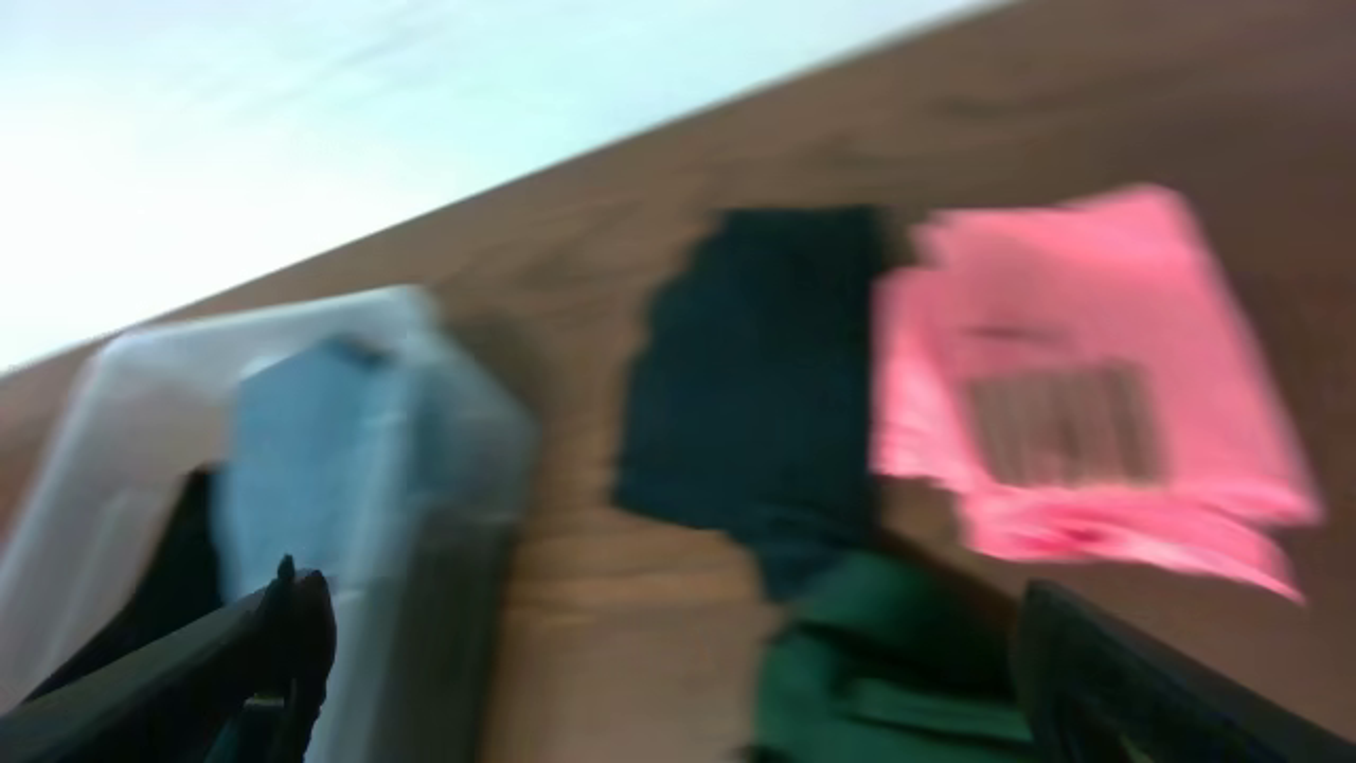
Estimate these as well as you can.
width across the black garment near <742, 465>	13.6cm
